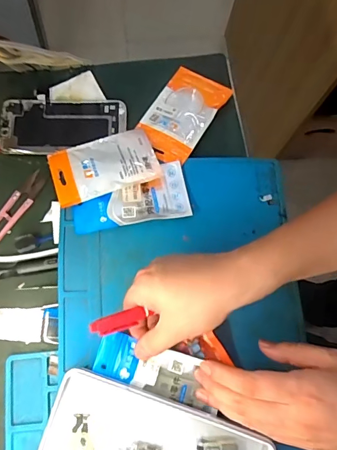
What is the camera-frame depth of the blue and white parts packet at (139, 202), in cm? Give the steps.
Opposite edges: (71, 209), (187, 188)
Actual span parallel to the image plane ≈ 12.7 cm
Span in the image = √((187 − 71)² + (209 − 188)²) = 118 px
Focal length ≈ 400 px
Distance = focal length × actual span / span in the image = 400 × 12.7 / 118 = 43.1 cm
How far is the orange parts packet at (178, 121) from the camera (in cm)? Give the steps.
Opposite edges: (214, 81), (159, 160)
Actual span parallel to the image plane ≈ 11.4 cm
Span in the image = √((214 − 159)² + (160 − 81)²) = 96 px
Distance = focal length × actual span / span in the image = 400 × 11.4 / 96 = 47.5 cm
